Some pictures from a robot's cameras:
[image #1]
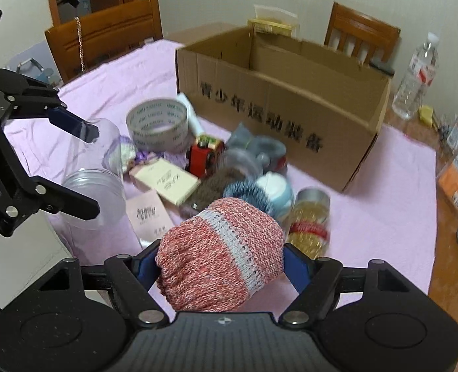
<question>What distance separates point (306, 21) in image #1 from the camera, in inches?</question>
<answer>about 45.2in</answer>
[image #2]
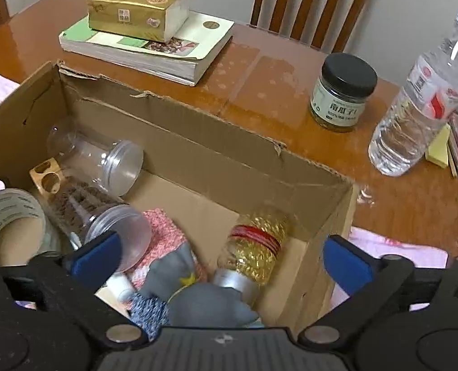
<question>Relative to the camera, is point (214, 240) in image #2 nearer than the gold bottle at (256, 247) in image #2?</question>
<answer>no</answer>
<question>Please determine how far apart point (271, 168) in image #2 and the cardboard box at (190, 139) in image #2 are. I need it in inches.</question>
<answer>about 2.9in</answer>
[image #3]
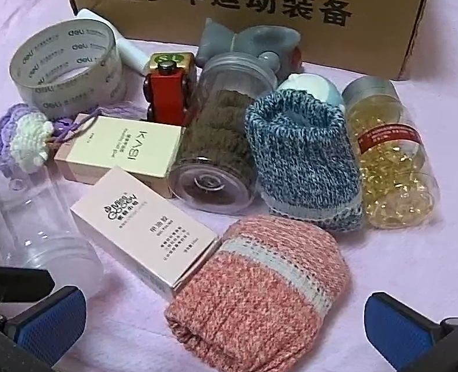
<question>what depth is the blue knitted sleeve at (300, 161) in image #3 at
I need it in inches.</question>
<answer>about 8.2in</answer>
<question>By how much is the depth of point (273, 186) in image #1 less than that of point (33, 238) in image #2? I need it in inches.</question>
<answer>1.8in</answer>
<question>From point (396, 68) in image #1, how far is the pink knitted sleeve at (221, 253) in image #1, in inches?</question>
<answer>about 56.0in</answer>
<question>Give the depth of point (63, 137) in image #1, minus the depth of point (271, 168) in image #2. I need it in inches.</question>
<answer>2.8in</answer>
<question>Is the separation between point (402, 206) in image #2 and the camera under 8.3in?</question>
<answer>no</answer>
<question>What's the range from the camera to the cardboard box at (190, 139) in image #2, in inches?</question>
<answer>about 11.1in</answer>
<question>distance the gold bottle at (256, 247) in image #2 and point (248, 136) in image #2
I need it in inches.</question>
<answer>about 3.5in</answer>
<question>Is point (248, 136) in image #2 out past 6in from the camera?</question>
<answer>yes</answer>
